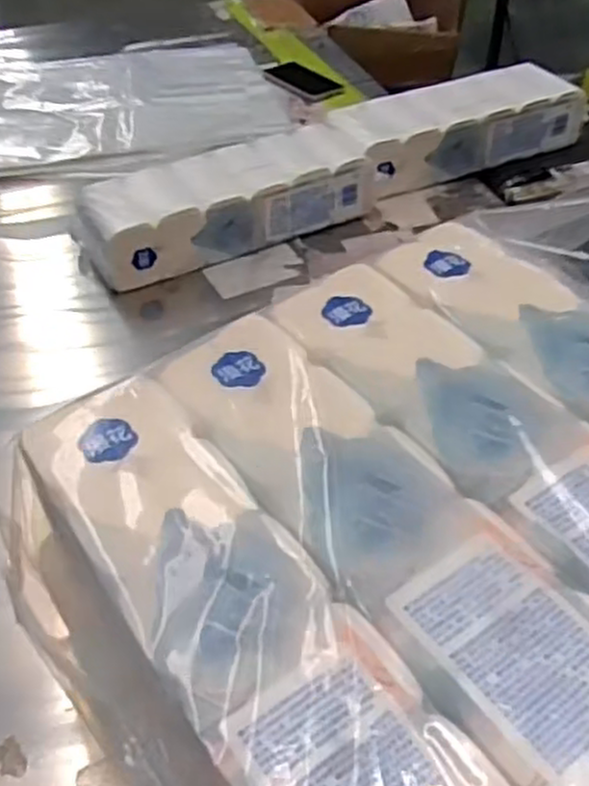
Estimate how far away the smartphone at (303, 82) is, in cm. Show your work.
Edge pixels: (270, 66), (333, 96)
True size across the line of sight ≈ 12.9 cm
Size in the image = √((333 - 270)² + (96 - 66)²) = 70 px
Focal length ≈ 760 px
Depth = focal length × true size / size in the image = 760 × 12.9 / 70 = 140.1 cm
